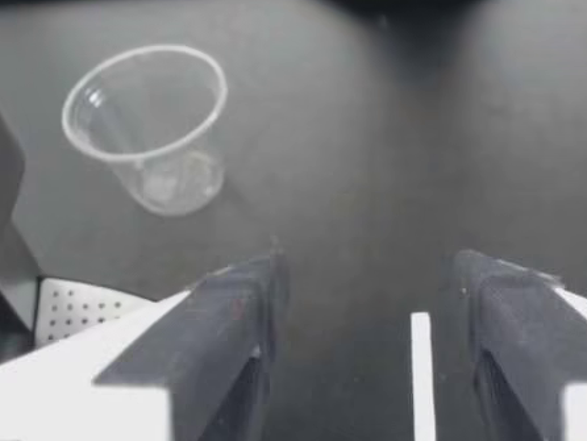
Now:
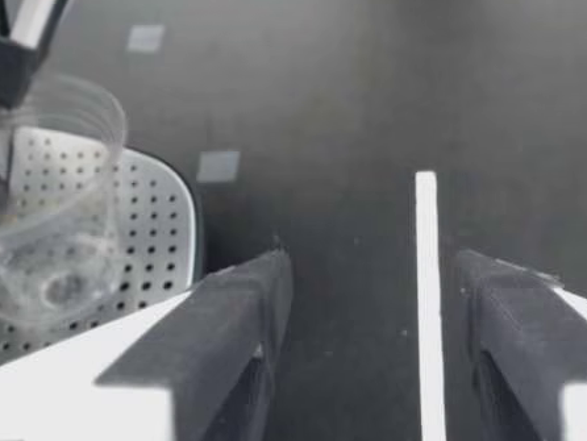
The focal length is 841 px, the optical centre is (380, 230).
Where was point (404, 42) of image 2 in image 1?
[398, 190]
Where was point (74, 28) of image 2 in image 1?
[94, 179]
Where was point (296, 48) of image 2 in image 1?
[299, 196]
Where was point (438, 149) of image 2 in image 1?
[431, 292]
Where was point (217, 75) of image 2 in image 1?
[226, 223]
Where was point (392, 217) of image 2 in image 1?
[389, 358]
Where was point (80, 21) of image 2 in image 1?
[100, 173]
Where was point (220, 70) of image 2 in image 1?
[228, 218]
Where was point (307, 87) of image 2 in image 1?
[309, 234]
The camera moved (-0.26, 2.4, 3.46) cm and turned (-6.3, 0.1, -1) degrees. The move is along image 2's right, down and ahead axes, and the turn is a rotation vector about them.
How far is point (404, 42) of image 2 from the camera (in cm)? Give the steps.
In image 1: (398, 190)
Lens distortion: small
With the camera's turn undone = (398, 190) rotated by (6.3, -0.1, 1) degrees = (398, 97)
Disparity in y = 97 - 42 = 55 px
Pixels from centre = 97 - 230 = -133 px
Depth = (focal length * move down - pixels from centre * move ahead) / disparity = (841 * 2.4 - (-133) * 3.46) / 55 = (2018.4 - (-460.18)) / 55 = 2478.58 / 55 = 45.1 cm
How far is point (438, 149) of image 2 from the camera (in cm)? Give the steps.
In image 1: (431, 292)
Lens distortion: small
With the camera's turn undone = (431, 292) rotated by (6.3, -0.1, 1) degrees = (429, 200)
Disparity in y = 200 - 149 = 51 px
Pixels from centre = 200 - 230 = -30 px
Depth = (focal length * move down - pixels from centre * move ahead) / disparity = (841 * 2.4 - (-30) * 3.46) / 51 = (2018.4 - (-103.8)) / 51 = 2122.2 / 51 = 41.6 cm
